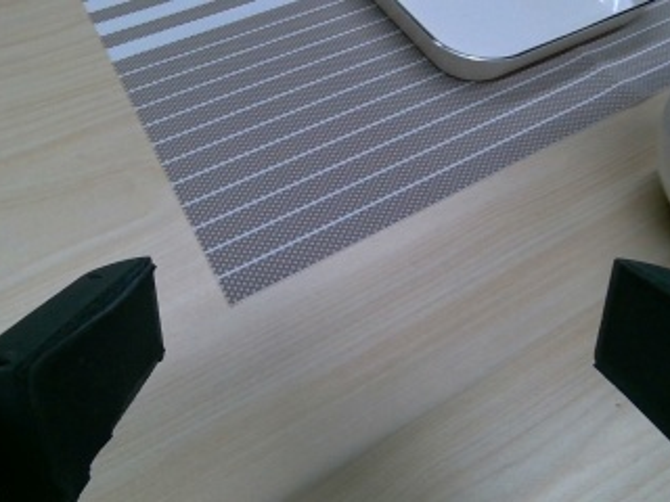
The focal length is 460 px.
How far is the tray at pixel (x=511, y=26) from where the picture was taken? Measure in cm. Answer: ~25.3 centimeters.
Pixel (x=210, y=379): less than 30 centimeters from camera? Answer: Yep.
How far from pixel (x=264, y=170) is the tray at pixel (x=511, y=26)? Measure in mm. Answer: ~166 millimeters.
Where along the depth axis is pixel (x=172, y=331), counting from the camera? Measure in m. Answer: ~0.169 meters.
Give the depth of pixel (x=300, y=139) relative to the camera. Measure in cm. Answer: ~21.3 centimeters.
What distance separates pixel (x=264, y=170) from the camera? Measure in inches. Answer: ~8.0 inches.
